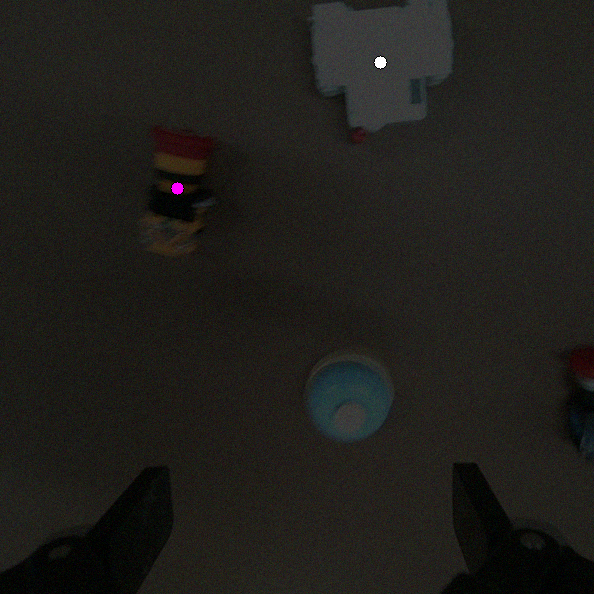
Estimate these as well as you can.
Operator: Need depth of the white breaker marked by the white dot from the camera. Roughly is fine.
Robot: 267 millimeters
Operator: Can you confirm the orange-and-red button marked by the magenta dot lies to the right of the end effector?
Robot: Nope
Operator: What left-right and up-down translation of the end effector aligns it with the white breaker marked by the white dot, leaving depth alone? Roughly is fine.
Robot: Right: 33 millimeters and up: 179 millimeters
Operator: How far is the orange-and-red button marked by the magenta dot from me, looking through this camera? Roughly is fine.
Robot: 295 millimeters
